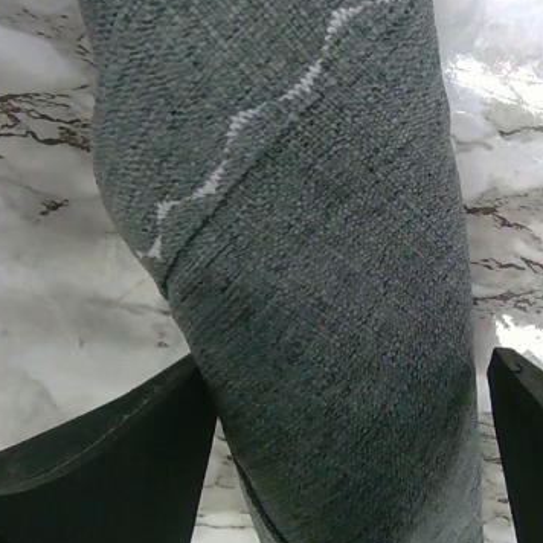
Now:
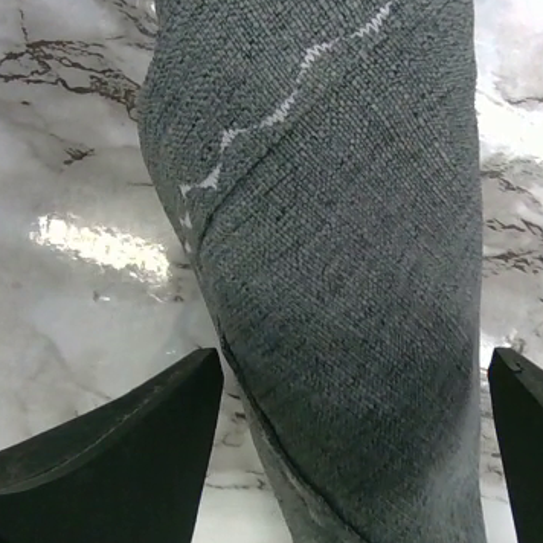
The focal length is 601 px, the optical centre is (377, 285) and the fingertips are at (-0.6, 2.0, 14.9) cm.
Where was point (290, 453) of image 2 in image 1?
[265, 509]
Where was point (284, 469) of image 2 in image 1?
[261, 522]
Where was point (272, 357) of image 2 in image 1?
[237, 422]
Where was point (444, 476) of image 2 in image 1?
[429, 536]
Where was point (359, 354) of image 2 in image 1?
[324, 423]
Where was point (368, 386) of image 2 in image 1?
[336, 456]
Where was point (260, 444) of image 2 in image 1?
[243, 493]
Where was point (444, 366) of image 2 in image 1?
[425, 428]
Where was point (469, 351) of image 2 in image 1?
[456, 408]
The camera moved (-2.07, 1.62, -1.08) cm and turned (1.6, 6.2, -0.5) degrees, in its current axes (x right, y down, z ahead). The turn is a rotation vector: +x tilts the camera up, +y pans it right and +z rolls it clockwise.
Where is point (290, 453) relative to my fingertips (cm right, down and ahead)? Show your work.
Match in image 1: (265, 509)
Lens distortion: small
Corrected for the turn = (265, 509) rotated by (-1.6, -6.2, 0.5) degrees = (192, 533)
Shift in x = 192 − 290 = -98 px
Pixels from centre = 192 − 377 = -185 px
Depth = (focal length × move right − pixels from centre × move ahead) ÷ shift = (601 × (-2.07) − (-185) × (-1.08)) ÷ (-98) = (-1244.07 − 199.8) ÷ (-98) = -1443.87 ÷ (-98) = 14.7 cm
Right of the camera = (x − centre x) × depth ÷ focal length = (290 − 377) × 14.7 ÷ 601 = -2.1 cm
Down from the camera = (y − centre y) × depth ÷ focal length = (453 − 285) × 14.7 ÷ 601 = 4.1 cm
From the fingertips = (right, down, depth) − fingertips = (-2.1, 4.1, 14.7) − (-0.6, 2.0, 14.9) = (-1.5, 2.1, -0.2) cm
Is that point where the fingertips would close? maybe
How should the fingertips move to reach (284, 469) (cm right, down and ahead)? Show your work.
Match in image 1: (261, 522)
Lens distortion: small
Corrected for the turn = (261, 522) rotated by (-1.6, -6.2, 0.5) degrees = (188, 547)
Shift in x = 188 − 284 = -96 px
Pixels from centre = 188 − 377 = -189 px
Depth = (focal length × move right − pixels from centre × move ahead) ÷ shift = (601 × (-2.07) − (-189) × (-1.08)) ÷ (-96) = (-1244.07 − 204.12) ÷ (-96) = -1448.19 ÷ (-96) = 15.1 cm
Right of the camera = (x − centre x) × depth ÷ focal length = (284 − 377) × 15.1 ÷ 601 = -2.3 cm
Down from the camera = (y − centre y) × depth ÷ focal length = (469 − 285) × 15.1 ÷ 601 = 4.6 cm
From the fingertips = (right, down, depth) − fingertips = (-2.3, 4.6, 15.1) − (-0.6, 2.0, 14.9) = (-1.7, 2.6, 0.2) cm
Is that point where the fingertips would close? maybe
